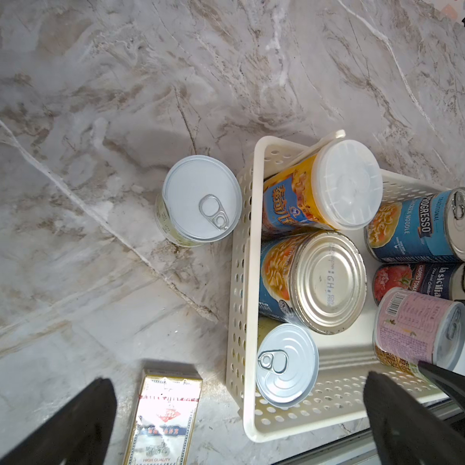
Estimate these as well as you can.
Can you tell me the distance from the gripper's fingers to the tomato tin at pixel x=436, y=280? [mm] -> 329mm
The gripper tips — how far from the blue soup tin at pixel x=423, y=225? [mm] -> 323mm
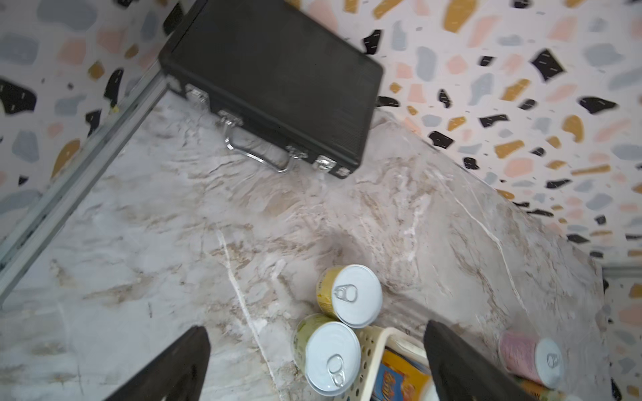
Can you tell me the distance from the gripper's fingers to the green can at pixel x=330, y=354? [mm] -> 209mm
The gripper tips — how far from the briefcase? [mm] -> 325mm
